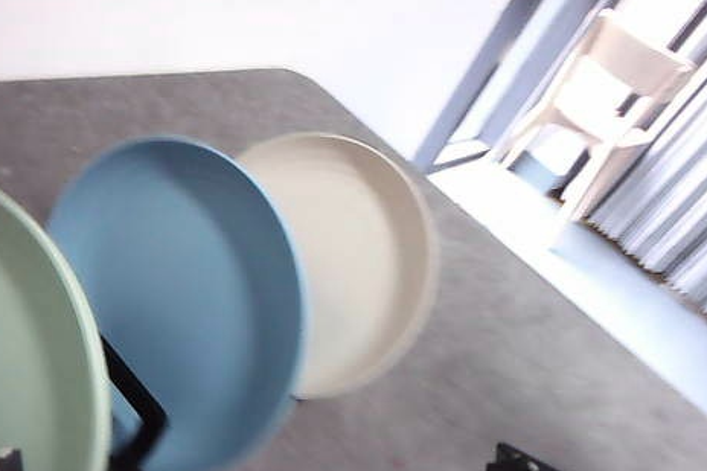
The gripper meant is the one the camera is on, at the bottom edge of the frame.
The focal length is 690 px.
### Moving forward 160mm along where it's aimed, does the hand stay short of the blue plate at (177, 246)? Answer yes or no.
yes

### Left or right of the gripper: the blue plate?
left

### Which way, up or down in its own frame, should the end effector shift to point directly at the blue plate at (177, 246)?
down

